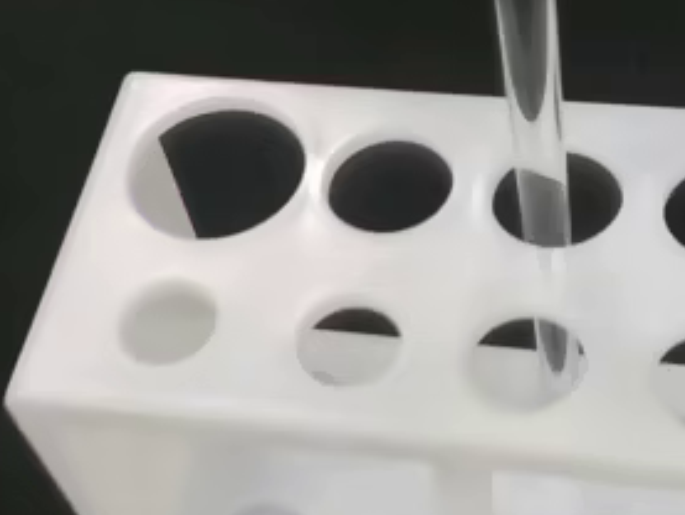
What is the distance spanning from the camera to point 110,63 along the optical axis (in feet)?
1.34

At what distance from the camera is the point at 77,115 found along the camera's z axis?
1.310 feet

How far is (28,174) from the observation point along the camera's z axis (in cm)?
38.9

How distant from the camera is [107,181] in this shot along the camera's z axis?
266 mm

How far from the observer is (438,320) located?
23.7 cm

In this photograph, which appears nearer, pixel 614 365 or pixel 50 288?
pixel 614 365

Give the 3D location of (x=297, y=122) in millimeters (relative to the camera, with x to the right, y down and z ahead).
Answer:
(-8, -23, 268)

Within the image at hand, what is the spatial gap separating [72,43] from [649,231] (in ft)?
0.71

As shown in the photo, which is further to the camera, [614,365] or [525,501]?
[525,501]

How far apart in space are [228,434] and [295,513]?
0.09m

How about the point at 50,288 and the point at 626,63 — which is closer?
the point at 50,288

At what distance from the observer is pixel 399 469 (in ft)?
1.04

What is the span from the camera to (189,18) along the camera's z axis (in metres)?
0.41

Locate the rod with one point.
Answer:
[525,70]

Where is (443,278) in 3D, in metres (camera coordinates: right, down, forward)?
(0.016, 0.003, 0.242)

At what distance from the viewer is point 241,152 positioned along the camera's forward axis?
0.38m

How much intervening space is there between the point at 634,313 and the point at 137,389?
0.08 m

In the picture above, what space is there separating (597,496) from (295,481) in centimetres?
6.4
